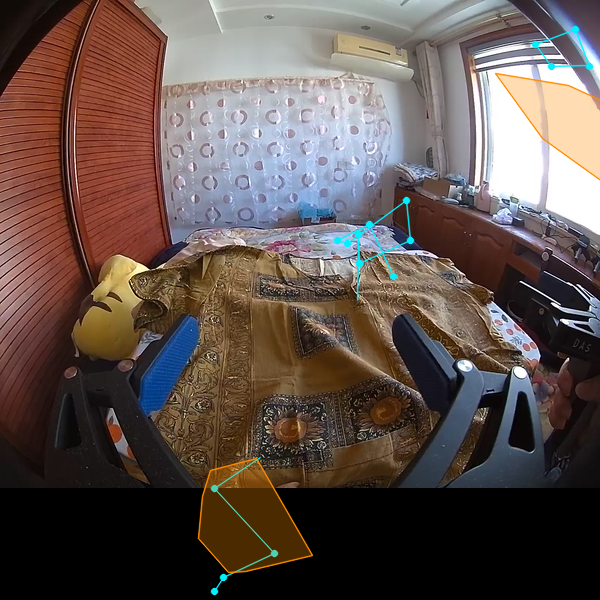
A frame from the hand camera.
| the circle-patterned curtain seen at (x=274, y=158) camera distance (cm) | 199 |
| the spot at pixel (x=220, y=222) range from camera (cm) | 214 |
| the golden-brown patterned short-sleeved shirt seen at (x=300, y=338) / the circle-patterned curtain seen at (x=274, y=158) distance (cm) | 196 |
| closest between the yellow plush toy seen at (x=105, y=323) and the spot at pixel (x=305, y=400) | spot at pixel (x=305, y=400) |
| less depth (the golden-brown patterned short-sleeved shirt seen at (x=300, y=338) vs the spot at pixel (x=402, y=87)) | golden-brown patterned short-sleeved shirt seen at (x=300, y=338) |
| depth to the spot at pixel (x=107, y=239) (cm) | 68 |
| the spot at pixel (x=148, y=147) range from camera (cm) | 96 |
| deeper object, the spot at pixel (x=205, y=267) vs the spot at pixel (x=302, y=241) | spot at pixel (x=302, y=241) |
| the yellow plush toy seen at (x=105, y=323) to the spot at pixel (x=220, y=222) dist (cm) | 180 |
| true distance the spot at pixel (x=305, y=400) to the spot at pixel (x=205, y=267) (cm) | 31 |
